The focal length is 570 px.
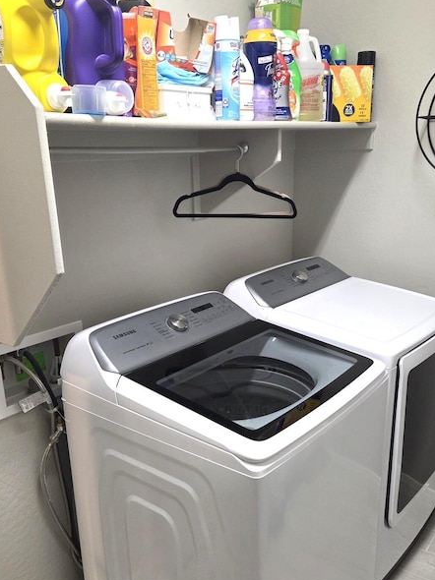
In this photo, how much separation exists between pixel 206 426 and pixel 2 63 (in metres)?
0.87

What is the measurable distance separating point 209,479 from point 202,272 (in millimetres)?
1052

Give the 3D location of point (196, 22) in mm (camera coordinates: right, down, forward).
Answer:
(-59, -757, 1680)

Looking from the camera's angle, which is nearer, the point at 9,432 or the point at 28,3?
the point at 28,3

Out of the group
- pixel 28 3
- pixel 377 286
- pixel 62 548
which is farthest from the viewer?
pixel 377 286

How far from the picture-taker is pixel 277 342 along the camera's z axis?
5.75 feet

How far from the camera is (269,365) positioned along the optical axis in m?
1.69

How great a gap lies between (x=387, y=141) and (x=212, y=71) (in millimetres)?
909

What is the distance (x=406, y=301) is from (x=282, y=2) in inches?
45.1

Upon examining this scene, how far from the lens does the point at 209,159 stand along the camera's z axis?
79.9 inches

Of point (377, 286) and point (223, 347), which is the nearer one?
point (223, 347)

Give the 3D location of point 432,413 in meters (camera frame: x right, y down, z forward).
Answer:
(0.77, 0.44, 1.99)

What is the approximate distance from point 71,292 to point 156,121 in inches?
22.9

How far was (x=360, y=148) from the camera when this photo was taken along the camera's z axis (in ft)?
7.70

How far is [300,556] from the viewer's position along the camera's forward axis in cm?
131

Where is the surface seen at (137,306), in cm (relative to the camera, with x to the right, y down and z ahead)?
(-27, 6, 190)

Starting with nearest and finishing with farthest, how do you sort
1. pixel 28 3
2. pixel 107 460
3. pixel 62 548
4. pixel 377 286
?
1. pixel 28 3
2. pixel 107 460
3. pixel 62 548
4. pixel 377 286

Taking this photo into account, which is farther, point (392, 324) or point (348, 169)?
point (348, 169)

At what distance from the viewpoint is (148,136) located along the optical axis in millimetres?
1859

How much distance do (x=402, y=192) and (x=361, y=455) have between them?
3.91 feet

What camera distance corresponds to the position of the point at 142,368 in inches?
57.4

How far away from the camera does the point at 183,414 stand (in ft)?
4.18

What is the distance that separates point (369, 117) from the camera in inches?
86.8
